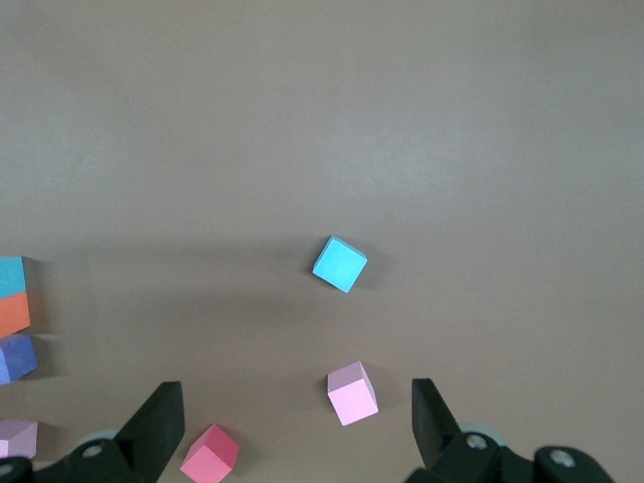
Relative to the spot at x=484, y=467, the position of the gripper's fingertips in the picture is higher.
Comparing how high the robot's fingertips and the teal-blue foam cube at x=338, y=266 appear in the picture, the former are lower.
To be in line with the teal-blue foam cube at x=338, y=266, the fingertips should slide 4cm to the right.
